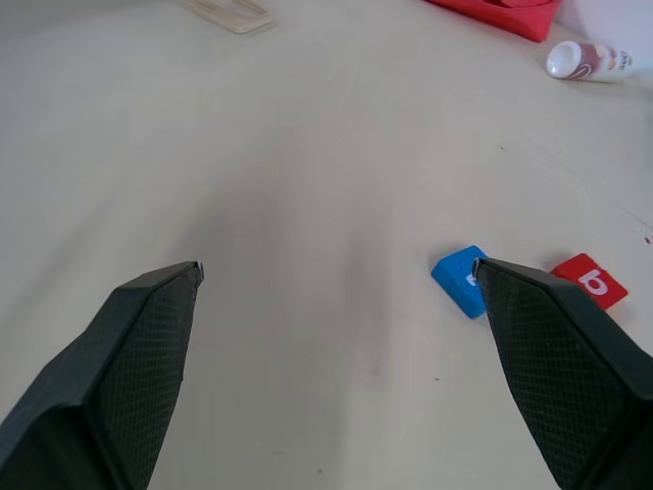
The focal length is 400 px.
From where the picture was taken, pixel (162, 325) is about 77 millimetres away.
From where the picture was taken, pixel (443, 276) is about 200 millimetres away.
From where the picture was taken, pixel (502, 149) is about 310 millimetres away.
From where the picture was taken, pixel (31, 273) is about 162 millimetres away.
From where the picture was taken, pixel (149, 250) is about 179 millimetres away.
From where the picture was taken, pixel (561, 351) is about 68 millimetres away.
